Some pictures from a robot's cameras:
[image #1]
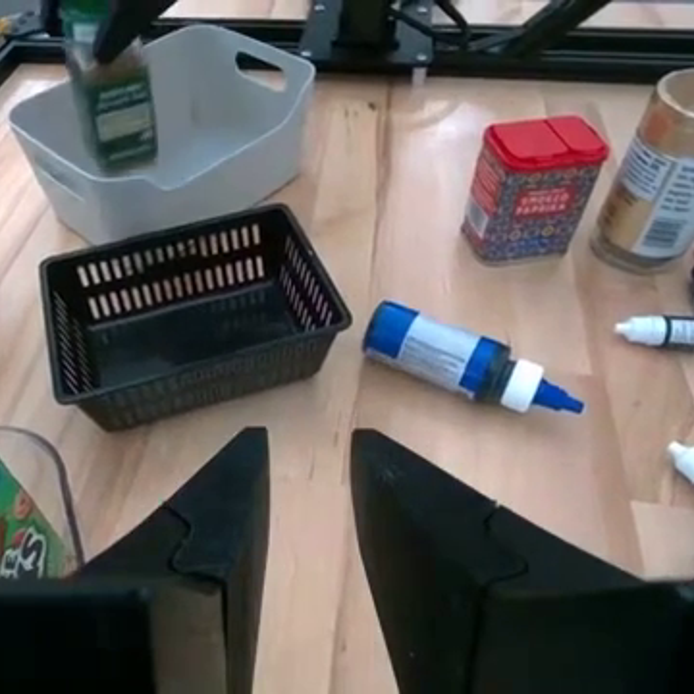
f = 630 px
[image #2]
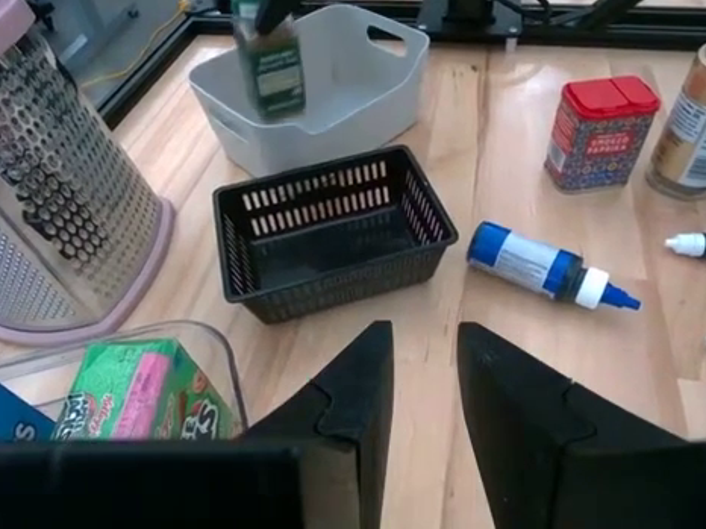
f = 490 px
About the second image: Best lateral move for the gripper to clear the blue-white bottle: left.
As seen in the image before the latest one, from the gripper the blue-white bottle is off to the right.
